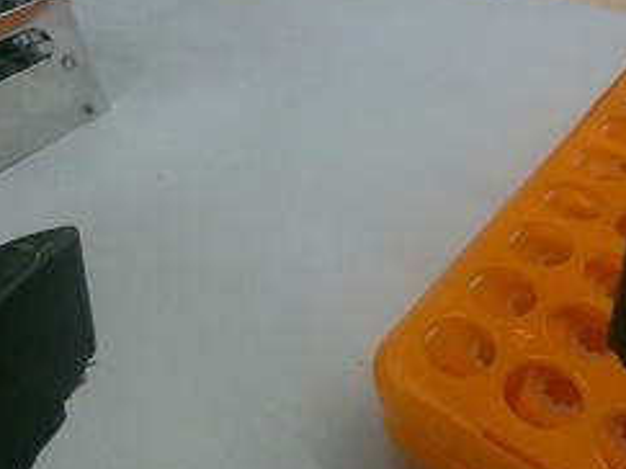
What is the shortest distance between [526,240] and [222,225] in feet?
0.46

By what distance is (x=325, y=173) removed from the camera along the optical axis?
27.9cm

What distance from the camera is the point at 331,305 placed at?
0.717ft

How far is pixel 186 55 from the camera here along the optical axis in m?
0.40

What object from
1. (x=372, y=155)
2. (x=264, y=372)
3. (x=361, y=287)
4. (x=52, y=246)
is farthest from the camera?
(x=372, y=155)

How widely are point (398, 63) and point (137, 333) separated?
23.1 centimetres

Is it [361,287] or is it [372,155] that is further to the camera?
[372,155]

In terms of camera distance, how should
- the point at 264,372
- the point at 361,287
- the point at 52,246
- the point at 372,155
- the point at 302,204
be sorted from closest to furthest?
the point at 52,246
the point at 264,372
the point at 361,287
the point at 302,204
the point at 372,155

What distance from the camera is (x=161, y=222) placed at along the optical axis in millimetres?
267

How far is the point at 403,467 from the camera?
0.17m

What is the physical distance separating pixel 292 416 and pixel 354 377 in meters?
0.03

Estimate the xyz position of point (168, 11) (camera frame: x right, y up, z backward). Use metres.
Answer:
(-0.117, 0.180, -0.457)

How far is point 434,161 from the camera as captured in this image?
0.28 meters

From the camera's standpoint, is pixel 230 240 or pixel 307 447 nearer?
pixel 307 447

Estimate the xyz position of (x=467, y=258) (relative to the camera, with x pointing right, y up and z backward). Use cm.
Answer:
(4.5, -0.7, -16.4)

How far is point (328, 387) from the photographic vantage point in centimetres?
19.2

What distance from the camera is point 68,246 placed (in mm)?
80

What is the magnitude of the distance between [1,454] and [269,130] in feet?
0.86

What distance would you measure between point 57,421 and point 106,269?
0.593ft

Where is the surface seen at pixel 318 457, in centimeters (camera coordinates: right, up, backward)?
(0.2, -7.1, -17.5)

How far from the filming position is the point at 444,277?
0.16 metres

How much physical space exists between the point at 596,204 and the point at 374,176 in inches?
4.59

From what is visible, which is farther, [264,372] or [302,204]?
[302,204]
